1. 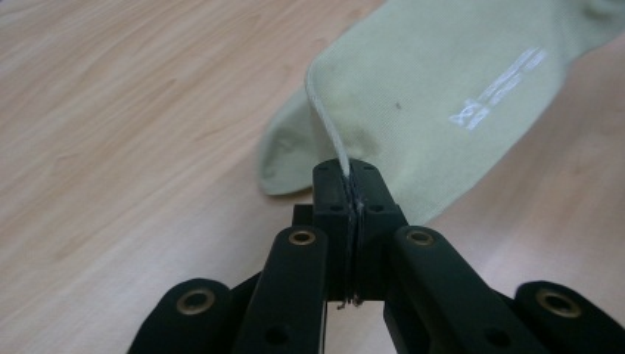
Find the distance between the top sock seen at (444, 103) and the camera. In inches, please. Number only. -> 4.1
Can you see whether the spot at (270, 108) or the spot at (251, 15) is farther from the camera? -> spot at (251, 15)
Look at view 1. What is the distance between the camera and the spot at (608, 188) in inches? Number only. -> 9.0
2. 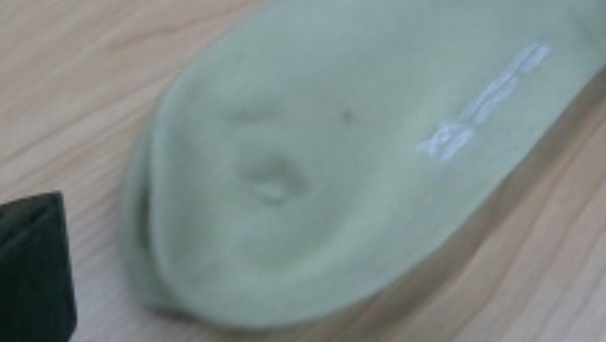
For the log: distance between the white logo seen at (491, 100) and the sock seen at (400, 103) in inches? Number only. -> 1.0
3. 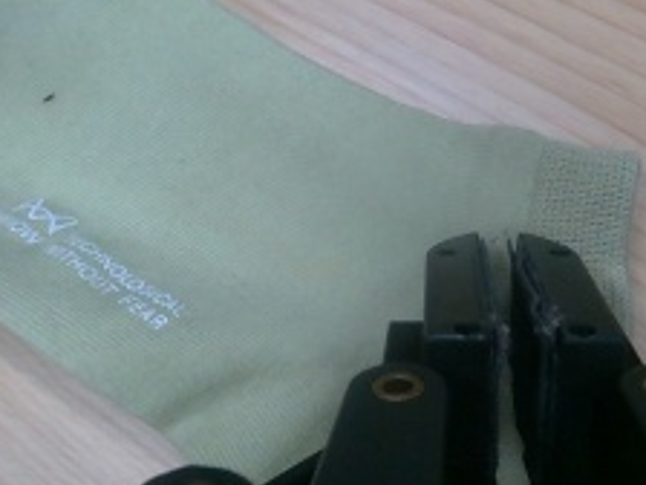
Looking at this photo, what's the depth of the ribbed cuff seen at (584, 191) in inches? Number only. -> 3.8
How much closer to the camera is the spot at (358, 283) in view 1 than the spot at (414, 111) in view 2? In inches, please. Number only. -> 3.0
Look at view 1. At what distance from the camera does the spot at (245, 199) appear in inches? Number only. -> 8.7
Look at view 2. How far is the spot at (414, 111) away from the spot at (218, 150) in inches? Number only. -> 2.0
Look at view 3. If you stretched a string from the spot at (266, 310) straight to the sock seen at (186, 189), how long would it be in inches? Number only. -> 1.0
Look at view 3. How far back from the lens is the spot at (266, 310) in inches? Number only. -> 3.9
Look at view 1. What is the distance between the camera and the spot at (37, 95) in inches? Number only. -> 10.1
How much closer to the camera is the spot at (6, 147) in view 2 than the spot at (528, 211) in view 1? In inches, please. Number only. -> 2.7
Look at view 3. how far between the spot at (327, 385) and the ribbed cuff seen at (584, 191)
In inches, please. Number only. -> 2.0
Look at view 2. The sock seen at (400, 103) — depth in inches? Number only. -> 6.1
